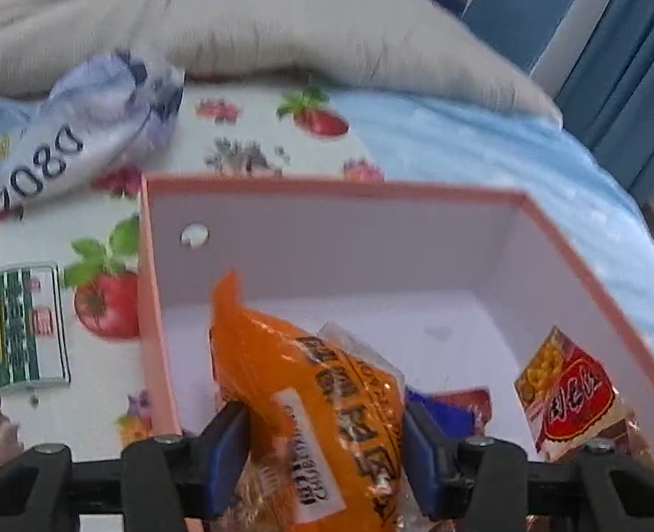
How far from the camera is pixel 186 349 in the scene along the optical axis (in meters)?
0.364

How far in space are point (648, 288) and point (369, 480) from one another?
635mm

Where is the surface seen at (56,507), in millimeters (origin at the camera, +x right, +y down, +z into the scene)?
(-43, 38, 73)

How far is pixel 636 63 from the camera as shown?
6.064ft

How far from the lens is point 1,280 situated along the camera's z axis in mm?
344

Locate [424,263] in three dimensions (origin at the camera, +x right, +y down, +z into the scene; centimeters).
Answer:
(8.0, -0.2, 44.2)

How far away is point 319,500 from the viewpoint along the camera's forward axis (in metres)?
0.119

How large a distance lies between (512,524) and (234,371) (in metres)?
0.086

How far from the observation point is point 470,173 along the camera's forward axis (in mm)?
656

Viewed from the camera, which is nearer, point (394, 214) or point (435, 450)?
point (435, 450)

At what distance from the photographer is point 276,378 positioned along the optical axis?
0.436 ft

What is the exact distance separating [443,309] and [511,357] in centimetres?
7.3

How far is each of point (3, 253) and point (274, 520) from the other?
1.155 feet

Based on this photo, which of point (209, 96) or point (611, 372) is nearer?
point (611, 372)

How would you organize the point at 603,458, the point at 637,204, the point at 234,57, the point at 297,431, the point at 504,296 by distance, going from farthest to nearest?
the point at 637,204
the point at 234,57
the point at 504,296
the point at 297,431
the point at 603,458

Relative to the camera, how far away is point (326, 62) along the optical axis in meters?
0.673

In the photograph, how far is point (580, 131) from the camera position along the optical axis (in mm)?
2164
